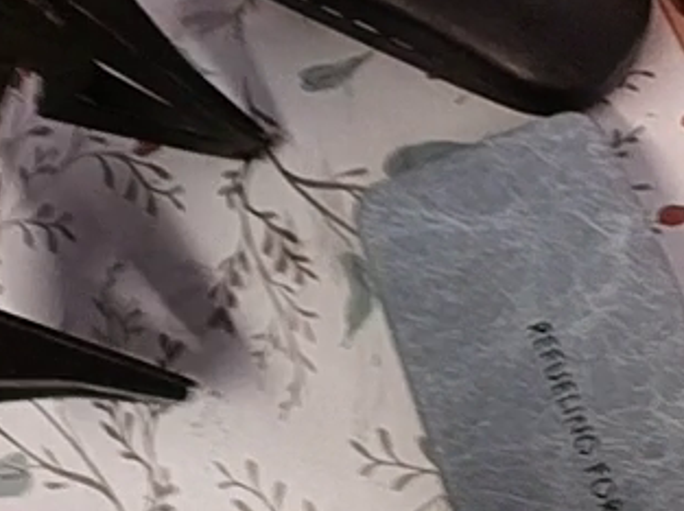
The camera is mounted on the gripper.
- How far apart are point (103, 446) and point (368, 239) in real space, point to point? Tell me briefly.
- About 11 centimetres, straight-line.
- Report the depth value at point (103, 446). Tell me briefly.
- 22 centimetres from the camera.
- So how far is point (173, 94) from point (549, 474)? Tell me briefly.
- Close to 14 centimetres.
